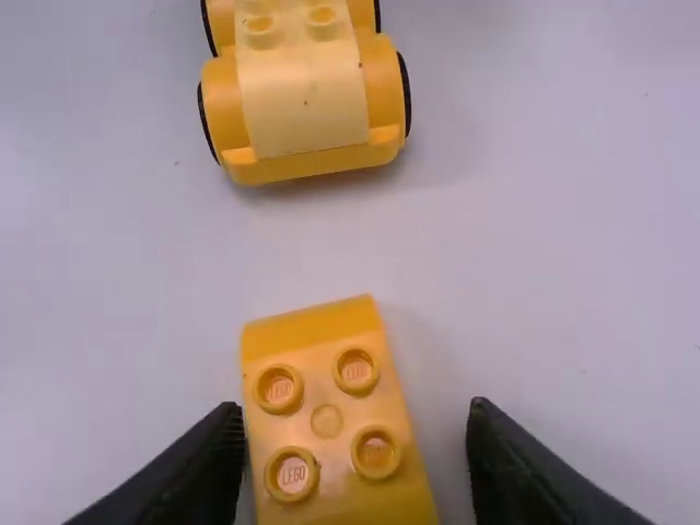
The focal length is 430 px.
### Along the viewing direction, how far away is pixel [24, 112], in cm? Round it. Digits only.
17

### From where the camera is, is pixel [269, 410] the more distant one compared to pixel [136, 26]? Yes or no?
no

### If you stretched a string from pixel [269, 410] straight to pixel [508, 124], how long would it be, in cm? Round it. Digits only.
12

### How far back from the lens is pixel [622, 300], in cm? Round it. Digits only.
11

### Quick sanity check: pixel [466, 491] more than 20 centimetres out from the camera? Yes or no?
no

### Estimate how far from the lens pixel [508, 124] is. Measure in cm. Round it. Digits only.
15

### What distance separates pixel [382, 502] from the camera, in cm? Round it. Digits only.
8

### Can you estimate how far pixel [382, 502] is from pixel [622, 300], in cm? Round it. Digits only.
8

